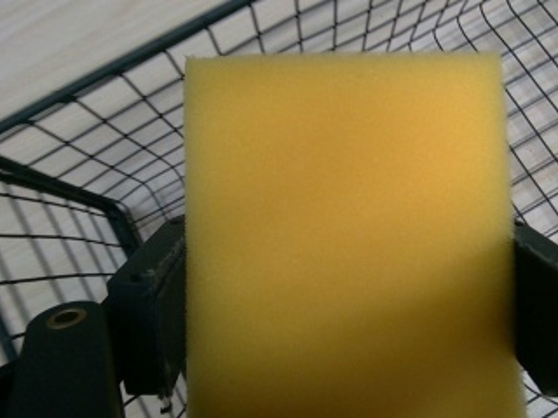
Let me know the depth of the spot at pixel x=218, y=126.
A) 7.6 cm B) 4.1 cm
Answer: A
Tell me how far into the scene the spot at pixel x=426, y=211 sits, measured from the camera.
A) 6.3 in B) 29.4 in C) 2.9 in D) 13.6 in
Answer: C
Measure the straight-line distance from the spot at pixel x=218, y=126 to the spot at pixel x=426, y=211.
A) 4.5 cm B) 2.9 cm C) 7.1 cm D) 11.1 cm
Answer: A
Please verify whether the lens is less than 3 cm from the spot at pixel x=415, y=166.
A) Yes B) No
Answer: B
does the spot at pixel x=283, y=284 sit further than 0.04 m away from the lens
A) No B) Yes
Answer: B
